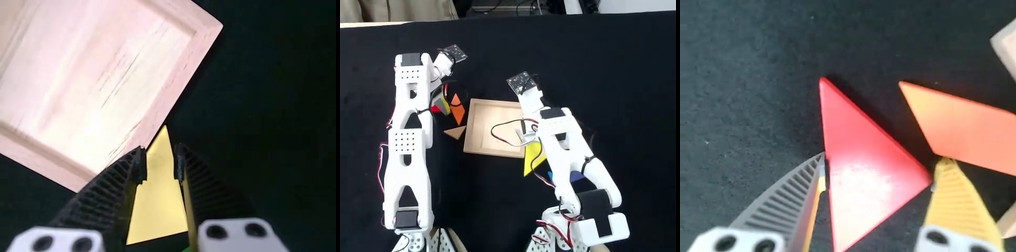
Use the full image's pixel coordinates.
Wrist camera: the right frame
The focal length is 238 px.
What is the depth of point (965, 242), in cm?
7.0
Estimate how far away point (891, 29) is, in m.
0.091
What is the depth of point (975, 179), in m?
0.120
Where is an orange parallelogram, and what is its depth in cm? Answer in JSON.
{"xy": [969, 131], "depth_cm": 10.3}
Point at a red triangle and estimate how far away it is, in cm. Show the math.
Position in the image: (864, 179)
Endpoints: (828, 165), (913, 158)
Apparent size = sqrt((913 - 828)^2 + (165 - 158)^2) = 85 px
Real size: about 4.1 cm
Distance = focal length * real size / apparent size = 238 * 4.1 / 85 = 11.5 cm
